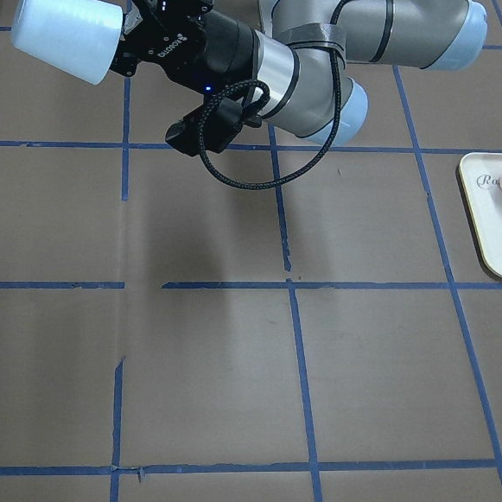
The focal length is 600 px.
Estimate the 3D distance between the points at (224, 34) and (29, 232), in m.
0.485
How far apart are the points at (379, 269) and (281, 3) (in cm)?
44.1
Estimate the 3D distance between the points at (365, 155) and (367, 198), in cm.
8.2
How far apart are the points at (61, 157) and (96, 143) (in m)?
0.060
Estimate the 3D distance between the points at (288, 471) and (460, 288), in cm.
36.8
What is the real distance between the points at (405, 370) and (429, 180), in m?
0.318
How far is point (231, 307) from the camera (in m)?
0.841
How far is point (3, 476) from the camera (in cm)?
72.2
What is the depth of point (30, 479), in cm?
72.1
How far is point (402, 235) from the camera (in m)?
0.911
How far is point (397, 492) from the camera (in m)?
0.736
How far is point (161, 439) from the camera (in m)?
0.750
